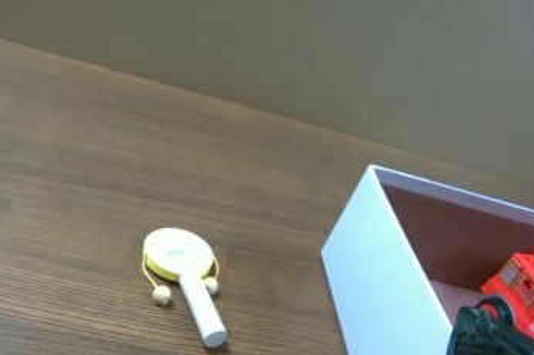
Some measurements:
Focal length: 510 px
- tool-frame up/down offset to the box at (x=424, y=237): down by 6.4in
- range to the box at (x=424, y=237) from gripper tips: 13.7in
